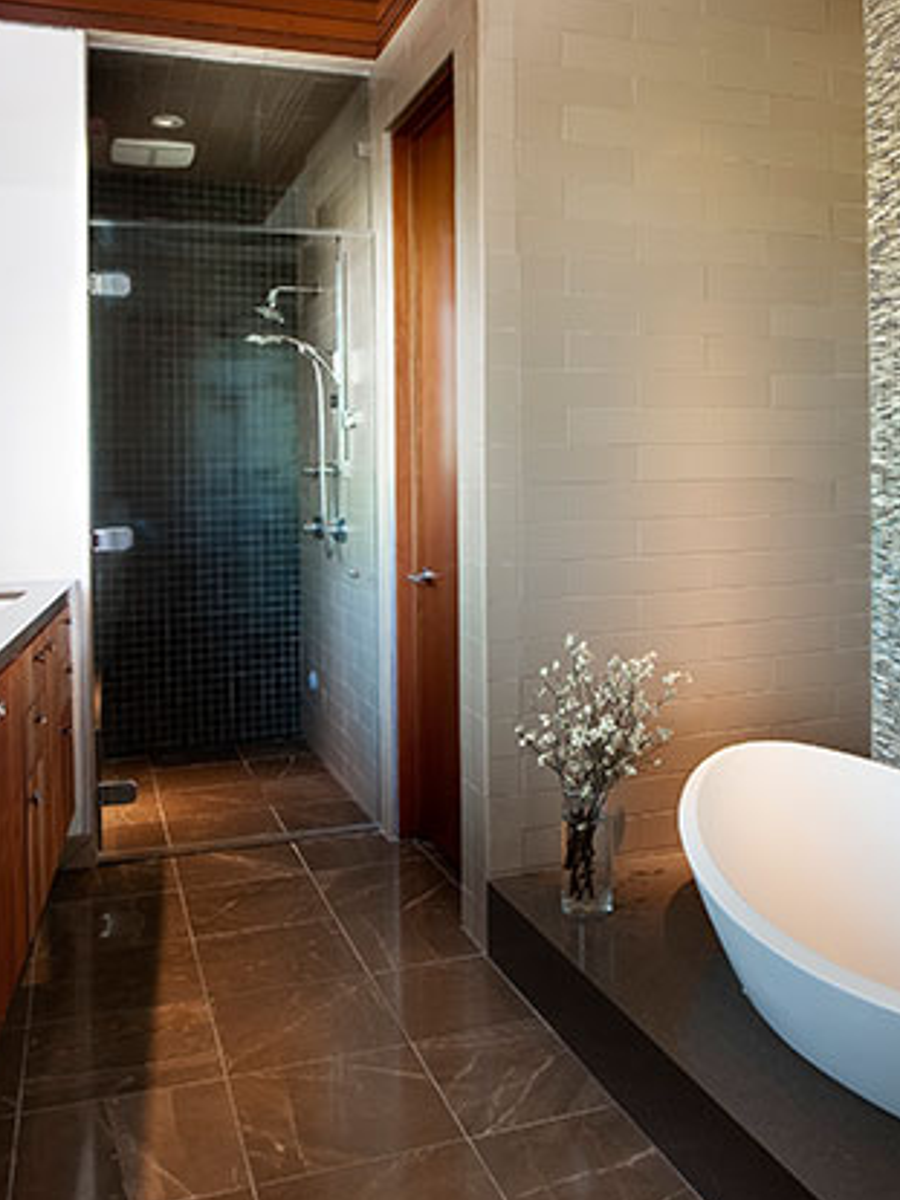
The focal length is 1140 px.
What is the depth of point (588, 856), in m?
2.875
